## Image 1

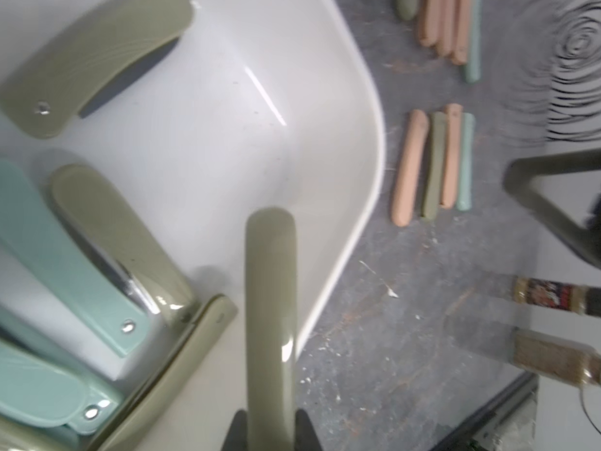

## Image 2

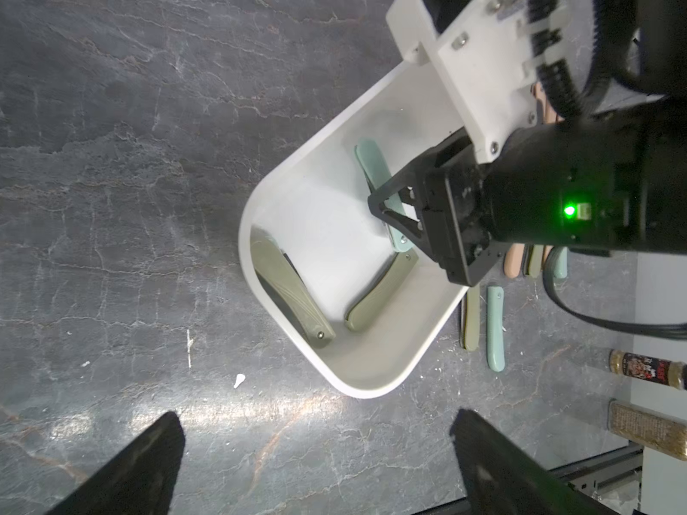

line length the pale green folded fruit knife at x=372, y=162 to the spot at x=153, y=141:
0.16m.
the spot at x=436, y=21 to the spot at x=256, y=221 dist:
0.16m.
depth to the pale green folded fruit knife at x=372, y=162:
0.25m.
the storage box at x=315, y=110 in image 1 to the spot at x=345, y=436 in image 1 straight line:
0.25m.
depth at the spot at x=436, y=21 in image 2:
0.14m.
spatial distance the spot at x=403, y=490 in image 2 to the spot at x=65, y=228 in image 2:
0.36m.
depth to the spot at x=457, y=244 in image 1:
0.40m.
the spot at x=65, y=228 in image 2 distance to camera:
0.16m.
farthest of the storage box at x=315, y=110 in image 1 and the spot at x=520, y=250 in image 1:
The spot at x=520, y=250 in image 1.
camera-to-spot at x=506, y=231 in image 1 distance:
0.49m.
